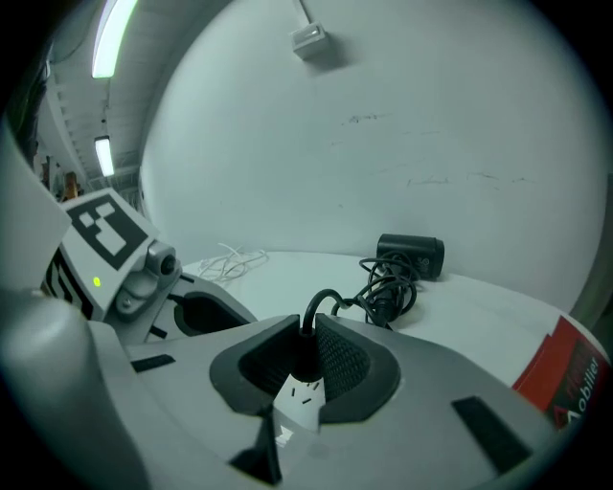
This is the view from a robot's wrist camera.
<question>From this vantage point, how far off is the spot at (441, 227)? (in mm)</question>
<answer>246 mm.</answer>
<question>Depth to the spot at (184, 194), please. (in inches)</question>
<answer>28.1 in.</answer>
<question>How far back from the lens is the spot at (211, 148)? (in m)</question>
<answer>0.472 m.</answer>
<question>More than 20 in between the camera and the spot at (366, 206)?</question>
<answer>No.</answer>
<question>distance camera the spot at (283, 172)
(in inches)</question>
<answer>14.7 in.</answer>
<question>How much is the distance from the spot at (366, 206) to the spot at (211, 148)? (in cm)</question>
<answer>63.9 cm.</answer>
